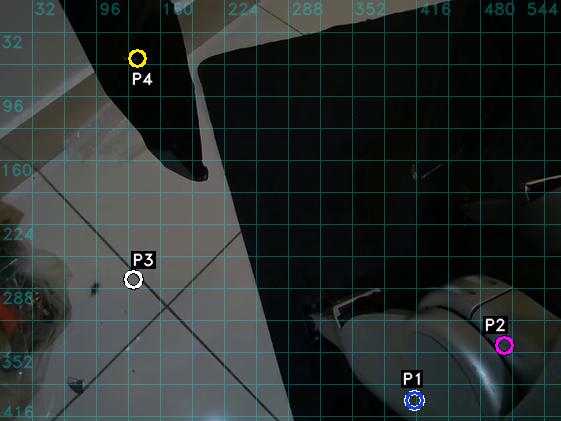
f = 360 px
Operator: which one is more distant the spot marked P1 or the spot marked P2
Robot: The spot marked P1
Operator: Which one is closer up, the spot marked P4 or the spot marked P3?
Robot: The spot marked P4
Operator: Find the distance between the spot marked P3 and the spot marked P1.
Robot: 454mm
